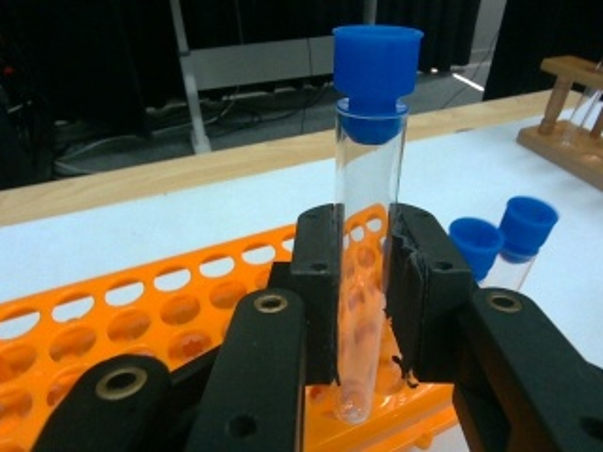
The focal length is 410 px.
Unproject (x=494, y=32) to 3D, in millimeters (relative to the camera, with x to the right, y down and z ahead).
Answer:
(1234, -1234, 2527)

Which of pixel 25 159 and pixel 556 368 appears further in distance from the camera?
pixel 25 159

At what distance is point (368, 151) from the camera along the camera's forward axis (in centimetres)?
6.9

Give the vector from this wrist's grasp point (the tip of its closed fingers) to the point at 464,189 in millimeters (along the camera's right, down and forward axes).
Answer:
(127, -39, 239)

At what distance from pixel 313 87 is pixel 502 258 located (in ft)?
7.353

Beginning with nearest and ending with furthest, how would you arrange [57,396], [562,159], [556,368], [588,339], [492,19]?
[556,368], [57,396], [588,339], [562,159], [492,19]

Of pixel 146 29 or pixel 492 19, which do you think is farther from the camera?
pixel 492 19

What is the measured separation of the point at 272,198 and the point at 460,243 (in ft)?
0.784

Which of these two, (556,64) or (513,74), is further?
(513,74)

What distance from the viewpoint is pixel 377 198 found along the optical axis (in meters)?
0.073

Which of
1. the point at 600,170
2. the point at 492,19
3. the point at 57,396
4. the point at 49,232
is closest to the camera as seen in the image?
the point at 57,396

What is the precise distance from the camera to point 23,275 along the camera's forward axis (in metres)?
0.278

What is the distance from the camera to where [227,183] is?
36.4 centimetres

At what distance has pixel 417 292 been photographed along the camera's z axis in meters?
0.077

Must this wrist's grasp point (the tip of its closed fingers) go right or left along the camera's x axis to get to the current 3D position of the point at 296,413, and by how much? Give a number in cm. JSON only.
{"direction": "left", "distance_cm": 1.7}

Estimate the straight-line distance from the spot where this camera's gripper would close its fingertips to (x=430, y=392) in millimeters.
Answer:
79

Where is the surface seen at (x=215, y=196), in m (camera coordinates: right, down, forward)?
(-0.071, -0.025, 0.348)

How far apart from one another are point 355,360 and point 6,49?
78.84 inches

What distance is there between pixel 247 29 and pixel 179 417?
6.512 feet

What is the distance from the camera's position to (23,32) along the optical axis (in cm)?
158.6

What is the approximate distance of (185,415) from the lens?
0.065 meters

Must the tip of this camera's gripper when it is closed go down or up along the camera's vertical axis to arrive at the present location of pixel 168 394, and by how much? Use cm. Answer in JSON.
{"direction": "down", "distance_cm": 1.8}

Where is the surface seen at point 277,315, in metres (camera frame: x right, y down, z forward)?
(-0.004, 0.015, 0.068)

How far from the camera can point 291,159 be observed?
17.26 inches

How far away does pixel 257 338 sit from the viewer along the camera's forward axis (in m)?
0.063

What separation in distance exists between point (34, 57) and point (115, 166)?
0.525 metres

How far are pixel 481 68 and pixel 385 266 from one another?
291.6cm
